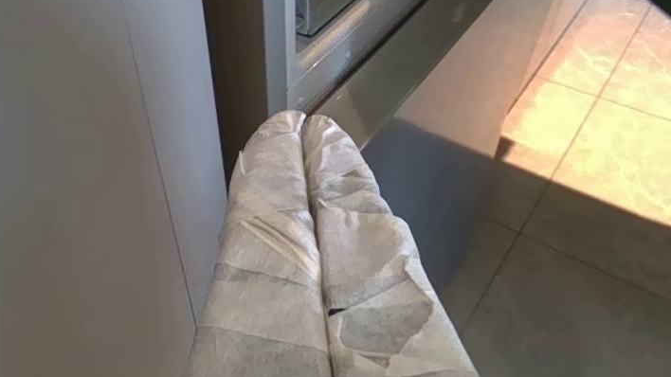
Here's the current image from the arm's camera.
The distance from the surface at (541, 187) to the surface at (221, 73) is one hundred ten centimetres.
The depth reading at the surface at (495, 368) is one hundred fourteen centimetres.
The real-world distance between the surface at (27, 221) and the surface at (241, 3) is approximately twenty-one centimetres.
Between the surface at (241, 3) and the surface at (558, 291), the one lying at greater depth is the surface at (558, 291).
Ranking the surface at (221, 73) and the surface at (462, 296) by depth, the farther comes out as the surface at (462, 296).
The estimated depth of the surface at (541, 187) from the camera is one hundred forty-two centimetres.
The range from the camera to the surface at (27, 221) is thirty-one centimetres.
